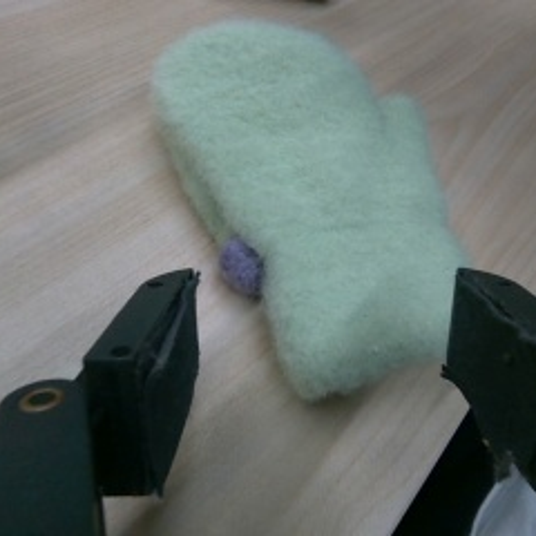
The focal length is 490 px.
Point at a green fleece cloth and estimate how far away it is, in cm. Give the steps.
Pixel: (302, 161)
Endpoints: (212, 232), (430, 158)
Size in pixels = sqrt((430 - 212)^2 + (232 - 158)^2) = 230 px
Physical size ≈ 6.8 cm
Depth = focal length * physical size / size in pixels = 490 * 6.8 / 230 = 14.5 cm
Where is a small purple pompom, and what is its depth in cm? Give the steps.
Pixel: (240, 262)
Endpoints: (224, 250), (261, 286)
Size in pixels = sqrt((261 - 224)^2 + (286 - 250)^2) = 52 px
Physical size ≈ 1.3 cm
Depth = focal length * physical size / size in pixels = 490 * 1.3 / 52 = 12.2 cm
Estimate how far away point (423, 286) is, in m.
0.124
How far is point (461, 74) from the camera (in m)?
0.213
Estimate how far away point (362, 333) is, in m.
0.113
